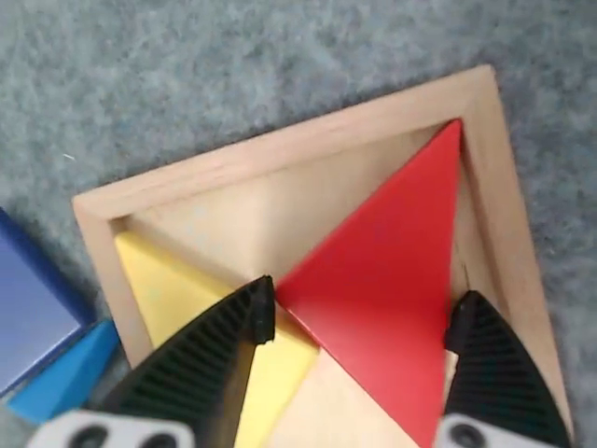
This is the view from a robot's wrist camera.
Let me know whether the yellow triangle @ (178, 281) is farther from the camera than 22cm. Yes or no? no
closer to camera: the spot at pixel (477, 392) or the red triangle @ (392, 281)? the spot at pixel (477, 392)
camera to the spot at pixel (340, 217) distance pls
Use cm. roughly 12.0cm
What distance is there between the yellow triangle @ (178, 281) and the red triangle @ (392, 281) (cm)? roughly 6.3cm
How far off is the spot at pixel (471, 376) from whoever took this picture (cm)? roughly 8.8cm
how far away is the spot at pixel (102, 149) from the camera in this shot
Use cm. roughly 12.8cm
From the camera, how far is the spot at pixel (443, 60) (cm)? roughly 11.0cm
how far away is the spot at pixel (510, 140) from the spot at pixel (102, 149)
Use cm. roughly 11.7cm
